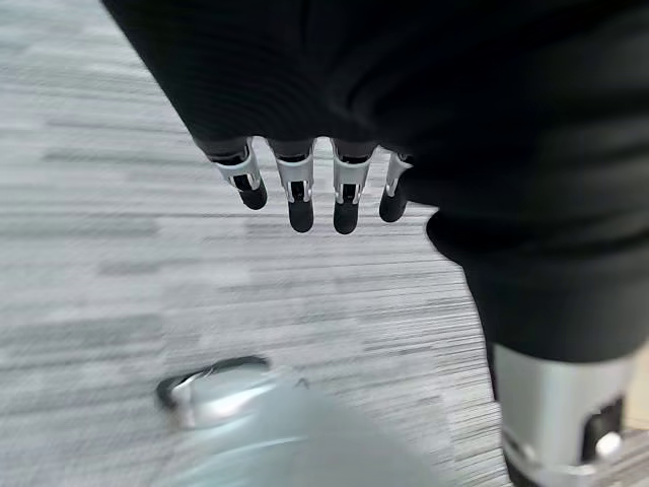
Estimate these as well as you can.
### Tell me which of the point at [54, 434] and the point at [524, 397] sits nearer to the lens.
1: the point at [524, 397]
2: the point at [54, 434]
1

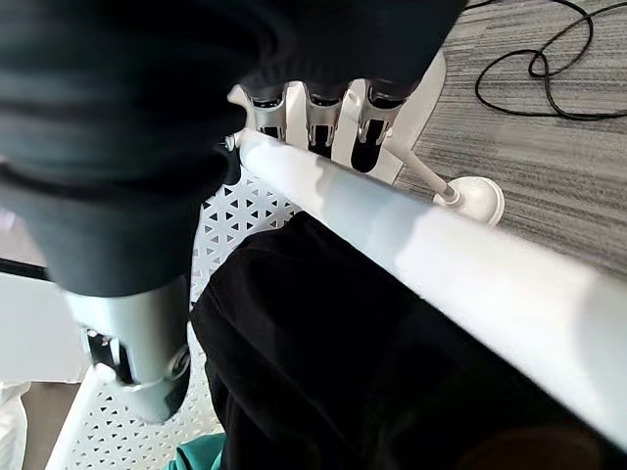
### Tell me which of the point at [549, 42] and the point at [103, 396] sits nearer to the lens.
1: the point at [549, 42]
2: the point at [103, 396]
2

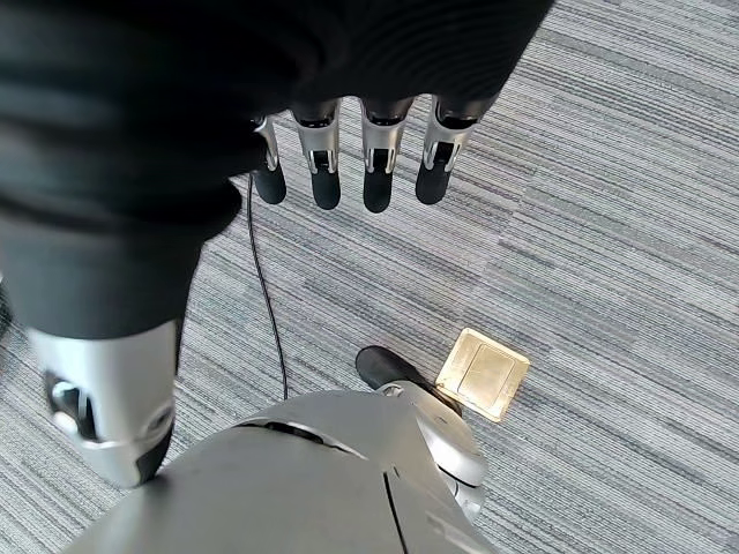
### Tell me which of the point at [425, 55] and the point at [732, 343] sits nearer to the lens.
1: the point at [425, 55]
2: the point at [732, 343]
1

